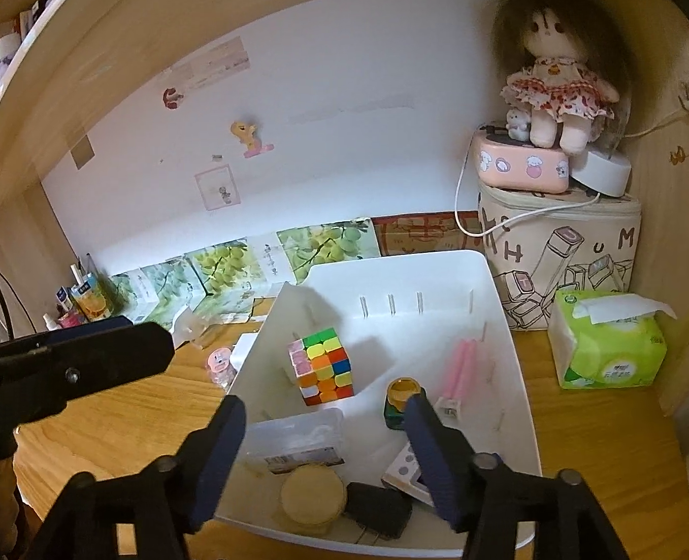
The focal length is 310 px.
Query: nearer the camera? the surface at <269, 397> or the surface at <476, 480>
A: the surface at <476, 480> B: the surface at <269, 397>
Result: A
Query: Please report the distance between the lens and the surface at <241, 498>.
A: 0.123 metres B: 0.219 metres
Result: B
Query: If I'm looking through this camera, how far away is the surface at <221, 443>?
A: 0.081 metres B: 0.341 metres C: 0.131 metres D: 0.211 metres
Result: A
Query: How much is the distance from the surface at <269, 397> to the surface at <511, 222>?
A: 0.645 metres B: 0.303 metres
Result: B
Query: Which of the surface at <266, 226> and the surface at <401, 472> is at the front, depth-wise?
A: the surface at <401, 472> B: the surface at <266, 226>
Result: A
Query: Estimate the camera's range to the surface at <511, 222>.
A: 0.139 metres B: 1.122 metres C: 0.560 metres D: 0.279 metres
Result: D
